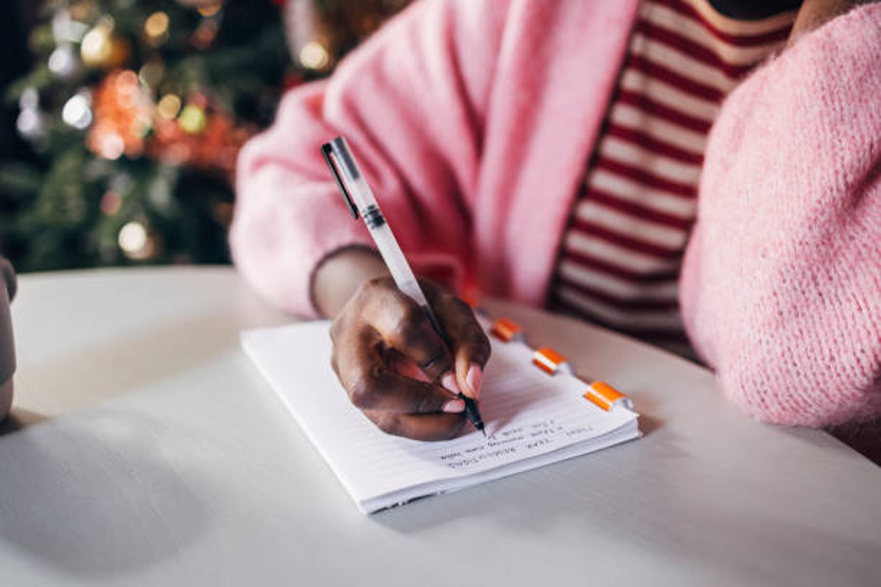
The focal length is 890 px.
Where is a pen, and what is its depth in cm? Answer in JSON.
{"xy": [382, 238], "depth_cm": 40.1}
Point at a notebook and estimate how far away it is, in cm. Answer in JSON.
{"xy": [446, 465], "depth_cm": 34.9}
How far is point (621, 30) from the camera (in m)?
0.524
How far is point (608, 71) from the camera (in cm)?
53.2
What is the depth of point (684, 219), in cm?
56.2
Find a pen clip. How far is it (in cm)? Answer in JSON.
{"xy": [337, 177], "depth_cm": 40.8}
